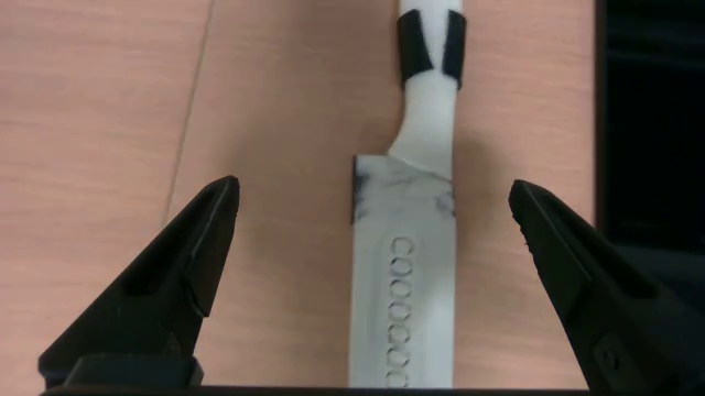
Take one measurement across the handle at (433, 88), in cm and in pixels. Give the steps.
Actual size ≈ 2.4 cm
Edge pixels: (404, 86), (458, 90)
Size in pixels = √((458 − 404)² + (90 − 86)²) = 54 px
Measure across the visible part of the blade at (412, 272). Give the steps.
Actual size ≈ 4.2 cm
Edge pixels: (353, 271), (453, 273)
Size in pixels = √((453 − 353)² + (273 − 271)²) = 100 px
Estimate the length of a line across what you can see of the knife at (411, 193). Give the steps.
Actual size ≈ 4.2 cm
Edge pixels: (355, 191), (452, 195)
Size in pixels = √((452 − 355)² + (195 − 191)²) = 97 px
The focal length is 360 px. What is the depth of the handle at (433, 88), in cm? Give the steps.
Distance from the camera = focal length × actual size / size in pixels = 360 × 2.4 / 54 = 16.0 cm
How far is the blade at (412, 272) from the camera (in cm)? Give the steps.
Distance from the camera = focal length × actual size / size in pixels = 360 × 4.2 / 100 = 15.1 cm
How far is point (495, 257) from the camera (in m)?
0.153
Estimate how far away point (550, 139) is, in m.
0.164
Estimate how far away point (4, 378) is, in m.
0.145
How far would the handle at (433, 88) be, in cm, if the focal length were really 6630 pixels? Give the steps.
Distance from the camera = focal length × actual size / size in pixels = 6630 × 2.4 / 54 = 294.7 cm
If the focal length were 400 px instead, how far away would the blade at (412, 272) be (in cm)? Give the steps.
Distance from the camera = focal length × actual size / size in pixels = 400 × 4.2 / 100 = 16.8 cm
